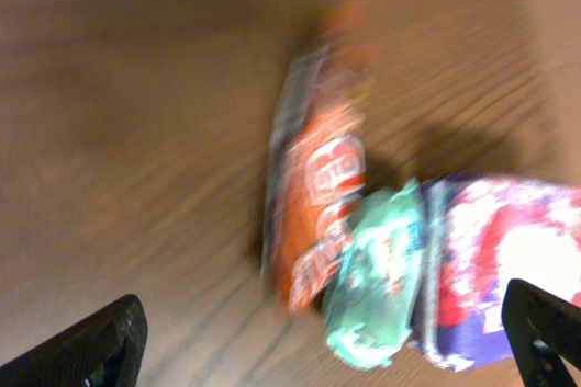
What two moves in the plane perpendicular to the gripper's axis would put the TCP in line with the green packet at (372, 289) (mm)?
right by 35mm, down by 74mm

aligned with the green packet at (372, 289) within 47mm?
no

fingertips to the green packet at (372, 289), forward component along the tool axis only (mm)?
98mm

